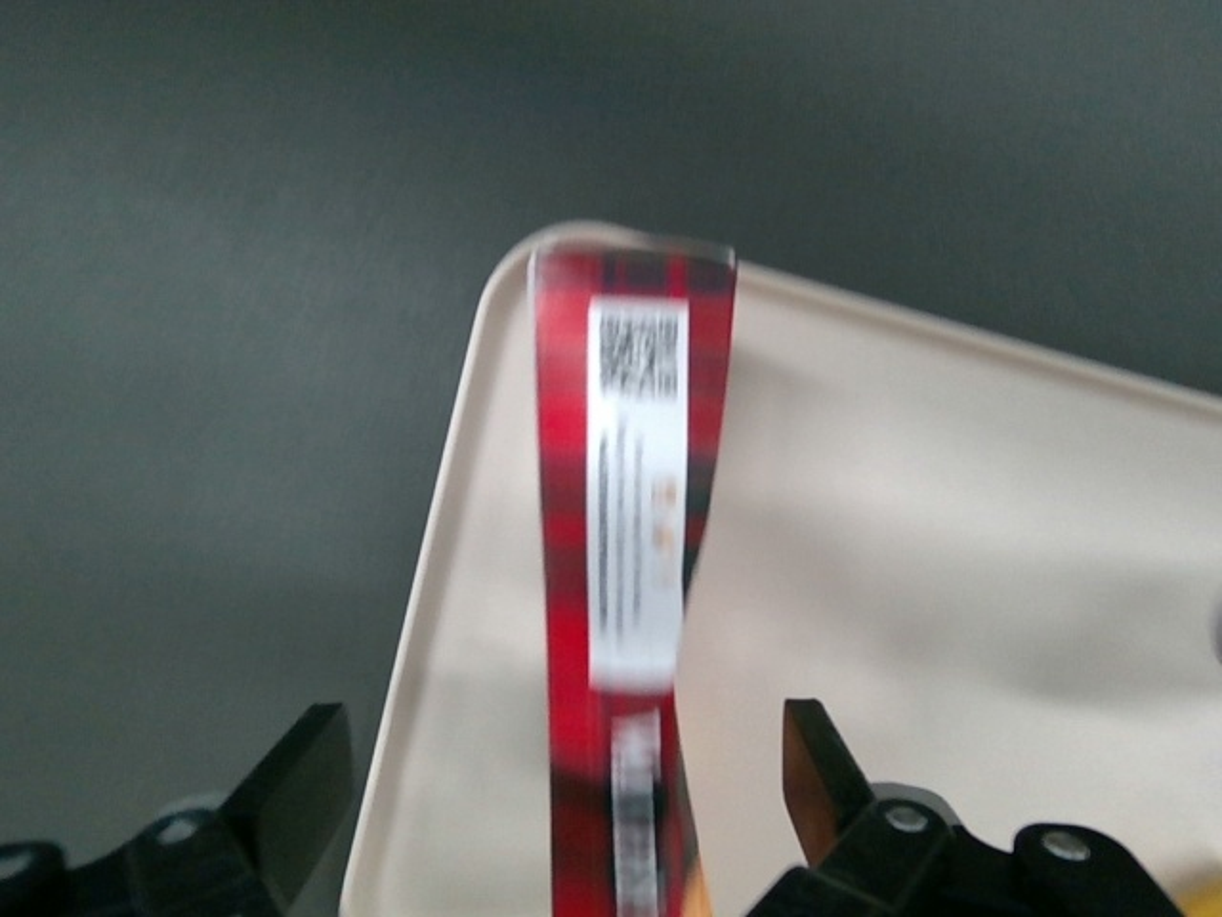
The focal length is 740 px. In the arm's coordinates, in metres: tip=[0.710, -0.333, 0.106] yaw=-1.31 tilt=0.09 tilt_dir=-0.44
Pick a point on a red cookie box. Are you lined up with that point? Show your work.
Red cookie box: at (631, 633)
Where the gripper would land: (561, 705)
Error right in the image ≈ 0.013 m
Error up in the image ≈ 0.025 m
Image right, in the arm's axes = (cos(yaw), sin(yaw)) = (cos(-1.31), sin(-1.31)) = (0.258, -0.966)
Image up, in the arm's axes = (-sin(yaw), cos(yaw)) = (0.966, 0.258)
Move = error right × image right + error up × image up = 0.013 × (0.258, -0.966) + 0.025 × (0.966, 0.258) = (0.028, -0.006) m
New position = tip + move = (0.710, -0.333) + (0.028, -0.006) = (0.738, -0.339) m
Distance to move = √(0.028² + (-0.006)²) = 0.029 m
Lined up (within 0.02 m)? 0.029 ≥ 0.02, so no
